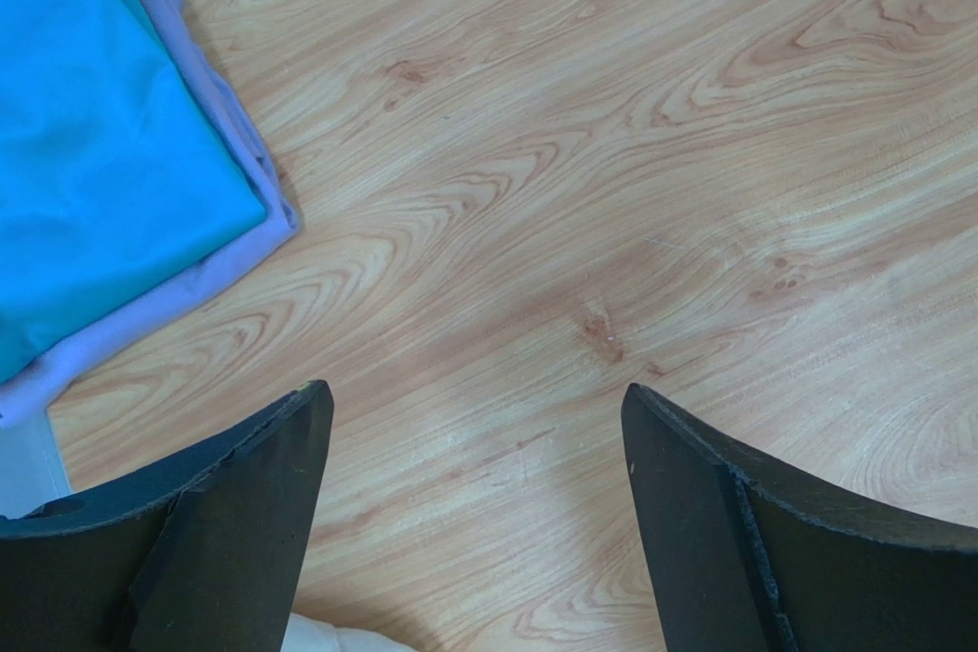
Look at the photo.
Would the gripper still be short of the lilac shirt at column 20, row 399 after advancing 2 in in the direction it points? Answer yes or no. yes
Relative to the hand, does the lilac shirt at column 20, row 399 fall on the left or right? Should be left.
